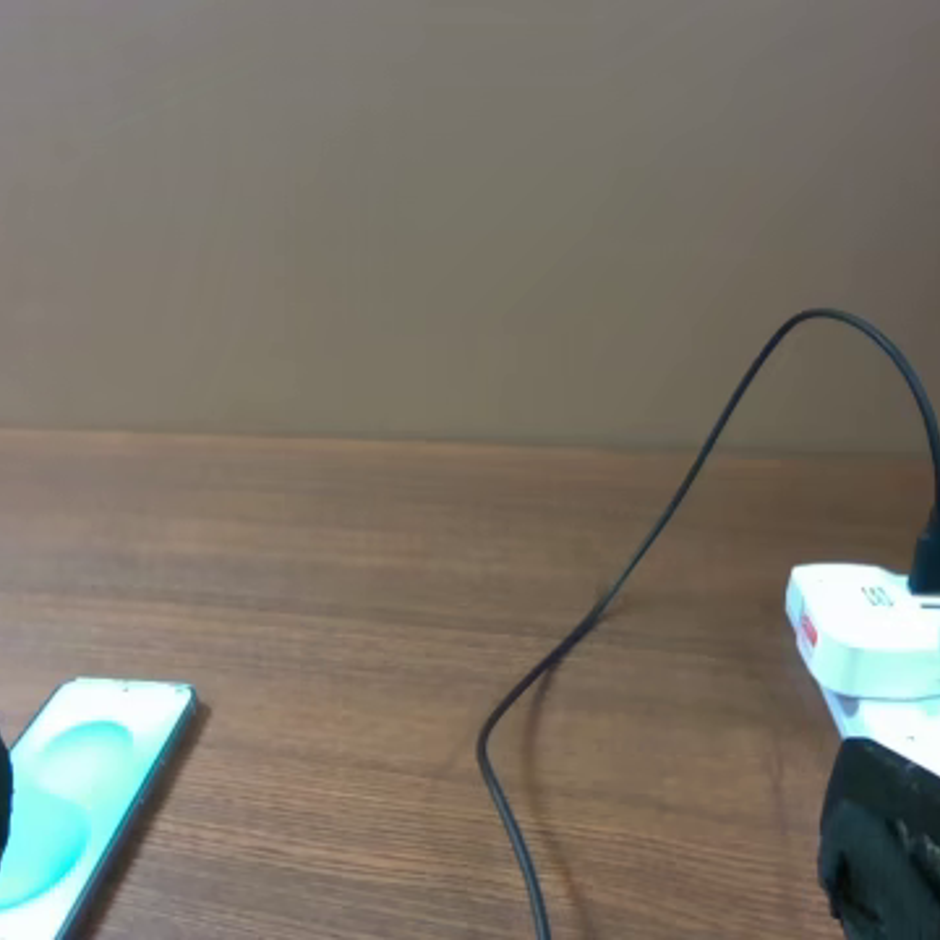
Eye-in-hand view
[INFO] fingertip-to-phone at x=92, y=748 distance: 306 mm
